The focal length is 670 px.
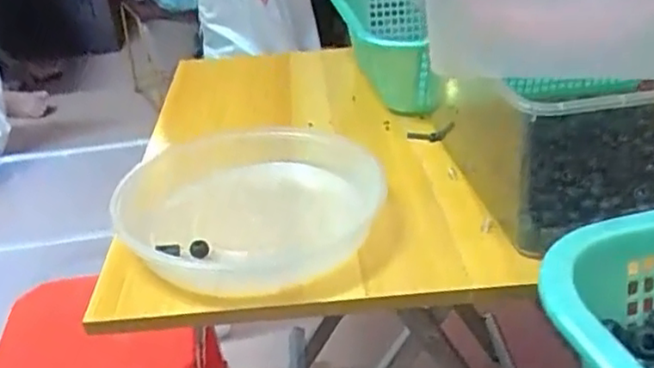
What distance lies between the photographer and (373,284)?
517mm

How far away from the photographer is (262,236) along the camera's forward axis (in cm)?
58.6

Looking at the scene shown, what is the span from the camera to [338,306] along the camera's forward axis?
0.519 meters

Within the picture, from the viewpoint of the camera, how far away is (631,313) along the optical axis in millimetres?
360

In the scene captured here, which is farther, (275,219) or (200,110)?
(200,110)

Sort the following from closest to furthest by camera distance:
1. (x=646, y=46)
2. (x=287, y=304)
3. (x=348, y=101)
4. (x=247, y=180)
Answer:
1. (x=287, y=304)
2. (x=247, y=180)
3. (x=348, y=101)
4. (x=646, y=46)

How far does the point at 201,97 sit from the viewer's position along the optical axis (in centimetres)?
105.9

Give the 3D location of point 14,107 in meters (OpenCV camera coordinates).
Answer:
(-1.157, -0.282, 2.482)

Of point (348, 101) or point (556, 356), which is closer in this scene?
point (348, 101)

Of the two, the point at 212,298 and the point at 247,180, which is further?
the point at 247,180

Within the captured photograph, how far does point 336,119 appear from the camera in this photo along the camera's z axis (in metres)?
0.918

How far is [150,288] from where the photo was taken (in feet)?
1.737

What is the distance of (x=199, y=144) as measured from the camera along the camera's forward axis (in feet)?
2.333

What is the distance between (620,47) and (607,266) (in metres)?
0.750

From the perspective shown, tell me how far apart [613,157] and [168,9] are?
1.926 metres

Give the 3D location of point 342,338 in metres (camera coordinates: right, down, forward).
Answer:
(0.024, 0.250, 1.088)

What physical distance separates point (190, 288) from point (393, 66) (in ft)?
1.343

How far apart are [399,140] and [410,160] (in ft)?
0.105

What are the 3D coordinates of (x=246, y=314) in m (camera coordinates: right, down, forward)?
(-0.061, 0.099, 0.510)

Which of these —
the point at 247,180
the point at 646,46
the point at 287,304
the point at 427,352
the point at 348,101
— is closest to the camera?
the point at 287,304

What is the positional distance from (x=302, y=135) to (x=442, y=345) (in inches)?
11.15

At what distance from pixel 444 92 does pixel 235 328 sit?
60.2cm

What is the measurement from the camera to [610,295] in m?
0.358
